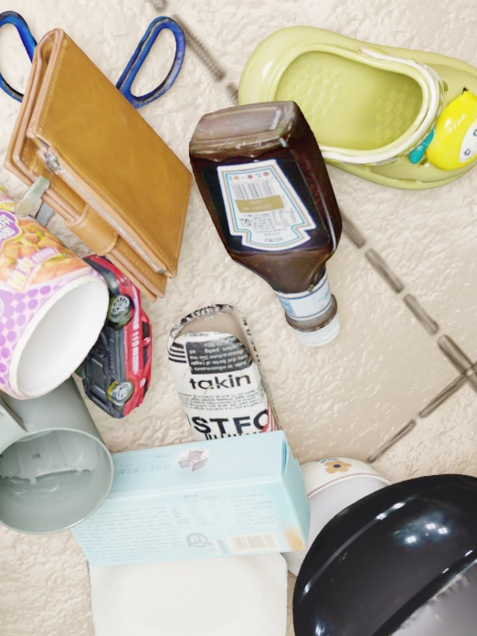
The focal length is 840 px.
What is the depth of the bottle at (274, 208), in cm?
56.2
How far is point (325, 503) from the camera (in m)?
0.672
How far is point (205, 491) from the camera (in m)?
0.593
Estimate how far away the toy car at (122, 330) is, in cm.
57.3
